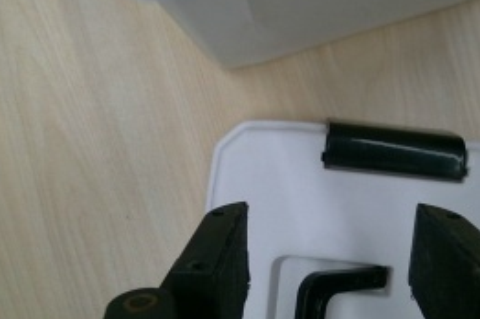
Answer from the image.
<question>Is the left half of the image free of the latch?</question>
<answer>yes</answer>
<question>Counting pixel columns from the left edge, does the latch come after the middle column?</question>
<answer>yes</answer>
